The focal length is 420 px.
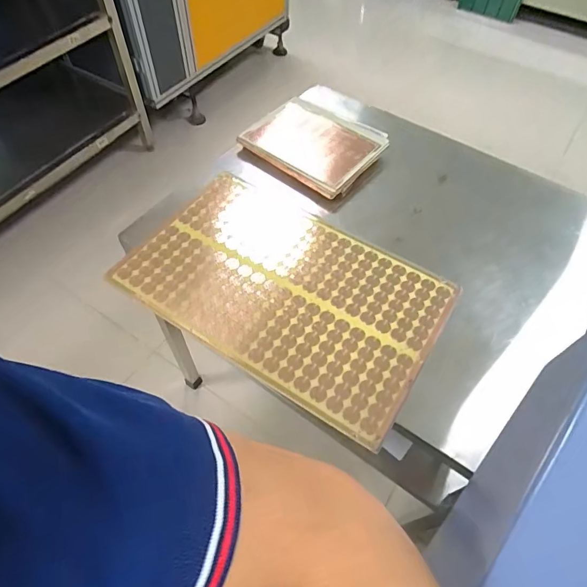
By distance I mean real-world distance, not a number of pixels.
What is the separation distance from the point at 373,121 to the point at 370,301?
46.2 centimetres

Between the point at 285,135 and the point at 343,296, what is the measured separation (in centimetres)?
36.9

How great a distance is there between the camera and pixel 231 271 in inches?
26.29

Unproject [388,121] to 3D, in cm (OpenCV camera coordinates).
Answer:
(20.3, -36.4, 90.0)

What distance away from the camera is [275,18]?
2076 millimetres

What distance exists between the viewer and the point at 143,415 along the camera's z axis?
0.506 feet

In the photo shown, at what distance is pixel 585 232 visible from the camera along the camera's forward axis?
2.442 ft

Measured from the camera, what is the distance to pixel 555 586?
20.8cm

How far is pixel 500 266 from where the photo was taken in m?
0.746

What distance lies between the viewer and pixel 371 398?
0.556 m

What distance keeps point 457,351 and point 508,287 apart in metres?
0.195

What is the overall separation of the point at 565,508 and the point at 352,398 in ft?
1.101

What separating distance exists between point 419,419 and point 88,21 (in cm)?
147.4

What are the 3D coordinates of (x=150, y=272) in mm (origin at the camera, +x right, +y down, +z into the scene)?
(-226, -33, 666)

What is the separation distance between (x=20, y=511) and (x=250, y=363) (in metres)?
0.473

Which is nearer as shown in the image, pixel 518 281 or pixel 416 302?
pixel 416 302

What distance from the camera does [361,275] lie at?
2.215 feet

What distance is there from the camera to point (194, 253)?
68.8 cm

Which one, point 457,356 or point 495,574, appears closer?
point 495,574

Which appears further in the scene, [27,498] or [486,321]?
[486,321]

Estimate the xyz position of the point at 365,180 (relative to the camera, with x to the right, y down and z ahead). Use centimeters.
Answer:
(13.5, -21.2, 79.4)

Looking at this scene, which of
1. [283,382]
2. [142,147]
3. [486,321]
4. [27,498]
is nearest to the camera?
[27,498]

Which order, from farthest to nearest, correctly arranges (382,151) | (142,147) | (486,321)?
1. (142,147)
2. (382,151)
3. (486,321)
